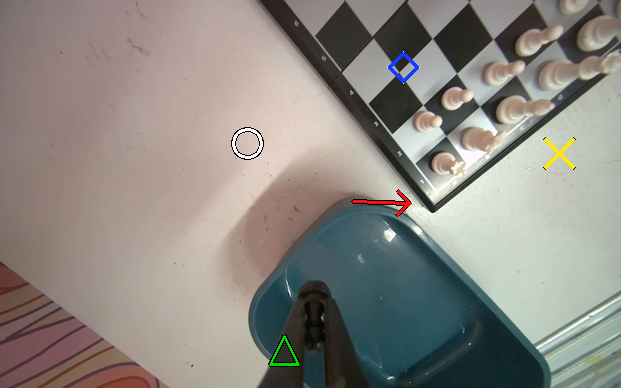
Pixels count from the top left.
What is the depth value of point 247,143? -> 21.0 centimetres
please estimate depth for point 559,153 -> 19.6 centimetres
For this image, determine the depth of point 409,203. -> 21.5 centimetres
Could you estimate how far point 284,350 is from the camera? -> 6.7 centimetres
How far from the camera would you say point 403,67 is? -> 17.2 centimetres
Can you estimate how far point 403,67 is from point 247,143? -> 14.8 centimetres
